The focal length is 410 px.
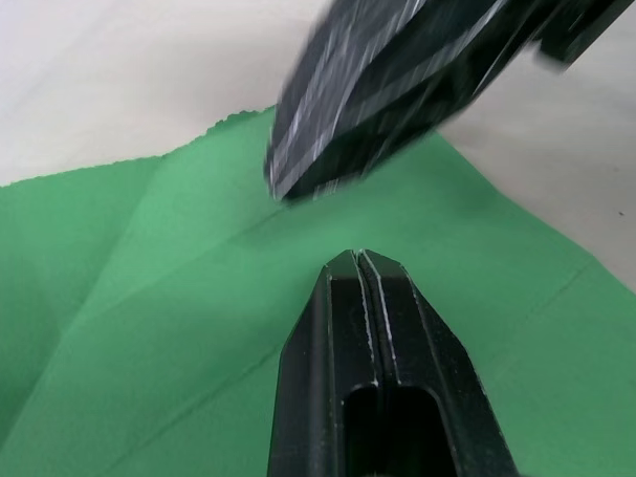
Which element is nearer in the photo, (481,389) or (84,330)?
(481,389)

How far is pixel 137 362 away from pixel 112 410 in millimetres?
10

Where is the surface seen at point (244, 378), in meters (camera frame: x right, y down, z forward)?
(-0.015, 0.029, 0.085)

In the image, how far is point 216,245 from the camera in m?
0.106

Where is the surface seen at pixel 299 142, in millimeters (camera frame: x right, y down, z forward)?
(-4, -19, 82)

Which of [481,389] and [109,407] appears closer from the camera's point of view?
[481,389]

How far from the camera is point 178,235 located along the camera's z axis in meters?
0.109

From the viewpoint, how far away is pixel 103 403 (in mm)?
86

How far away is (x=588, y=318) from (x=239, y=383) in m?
0.080

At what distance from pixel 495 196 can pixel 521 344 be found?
0.042m

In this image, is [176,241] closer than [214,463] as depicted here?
No

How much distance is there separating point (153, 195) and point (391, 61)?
0.078m

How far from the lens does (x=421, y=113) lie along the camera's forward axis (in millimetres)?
80

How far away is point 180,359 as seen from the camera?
0.089 m

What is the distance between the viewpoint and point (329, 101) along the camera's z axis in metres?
0.074

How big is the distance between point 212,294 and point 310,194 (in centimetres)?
3.4

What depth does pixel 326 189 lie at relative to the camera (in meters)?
0.085

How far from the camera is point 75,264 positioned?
102 mm

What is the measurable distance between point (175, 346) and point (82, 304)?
26 mm

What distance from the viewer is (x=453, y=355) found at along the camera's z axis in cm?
6.3

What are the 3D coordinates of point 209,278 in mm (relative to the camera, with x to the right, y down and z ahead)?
(-26, 10, 101)
